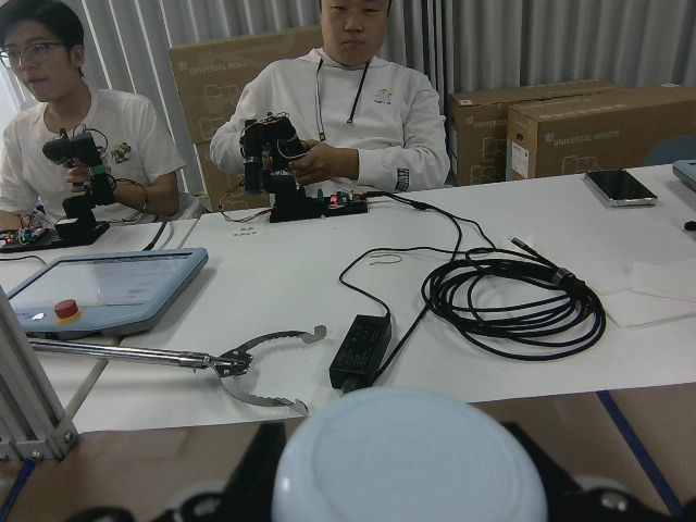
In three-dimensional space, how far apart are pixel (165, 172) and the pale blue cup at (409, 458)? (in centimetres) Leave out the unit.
141

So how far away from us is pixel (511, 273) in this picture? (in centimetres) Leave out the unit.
73

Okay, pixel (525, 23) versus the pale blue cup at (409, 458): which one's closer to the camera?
pale blue cup at (409, 458)

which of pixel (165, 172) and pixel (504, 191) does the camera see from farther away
pixel (165, 172)

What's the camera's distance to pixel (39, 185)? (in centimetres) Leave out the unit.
135

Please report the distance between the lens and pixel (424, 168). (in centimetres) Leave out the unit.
130

